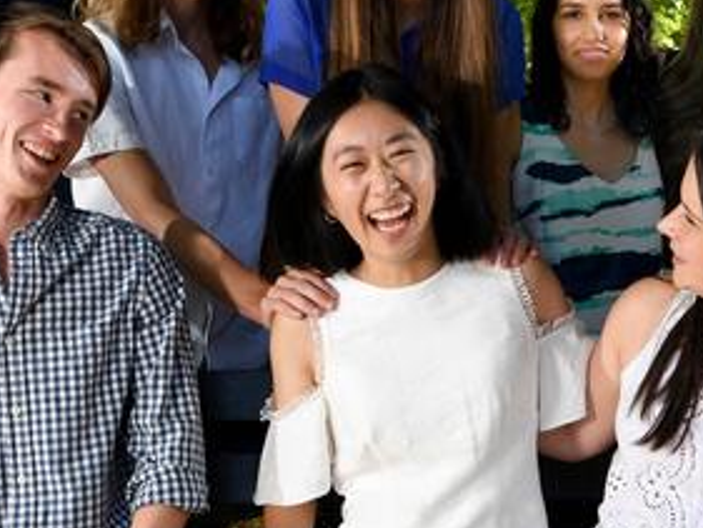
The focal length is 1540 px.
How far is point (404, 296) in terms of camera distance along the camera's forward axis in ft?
11.2

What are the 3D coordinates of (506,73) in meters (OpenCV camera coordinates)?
(0.40, -0.49, 3.97)

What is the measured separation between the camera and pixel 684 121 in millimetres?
4217

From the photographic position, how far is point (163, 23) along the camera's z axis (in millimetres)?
4019

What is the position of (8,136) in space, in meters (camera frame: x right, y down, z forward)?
(-0.72, -0.27, 3.24)

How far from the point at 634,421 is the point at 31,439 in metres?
1.27

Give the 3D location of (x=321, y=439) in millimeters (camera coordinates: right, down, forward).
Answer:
(-65, 382, 3386)

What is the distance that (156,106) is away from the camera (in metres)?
3.98

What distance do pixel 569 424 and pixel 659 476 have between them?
1.07ft

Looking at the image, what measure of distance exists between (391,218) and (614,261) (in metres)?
0.97

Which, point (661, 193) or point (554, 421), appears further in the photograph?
point (661, 193)

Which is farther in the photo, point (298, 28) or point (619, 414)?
point (298, 28)

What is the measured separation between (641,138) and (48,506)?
6.28 feet

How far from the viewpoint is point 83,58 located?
3.34 meters

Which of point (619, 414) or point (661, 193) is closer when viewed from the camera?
point (619, 414)

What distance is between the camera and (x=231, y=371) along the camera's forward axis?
3744mm

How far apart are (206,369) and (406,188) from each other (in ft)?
2.85

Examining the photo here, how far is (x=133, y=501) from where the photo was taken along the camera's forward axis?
11.0ft

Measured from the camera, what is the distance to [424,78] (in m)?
3.89

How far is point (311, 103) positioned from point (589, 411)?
0.92 meters

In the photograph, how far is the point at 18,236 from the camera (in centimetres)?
332
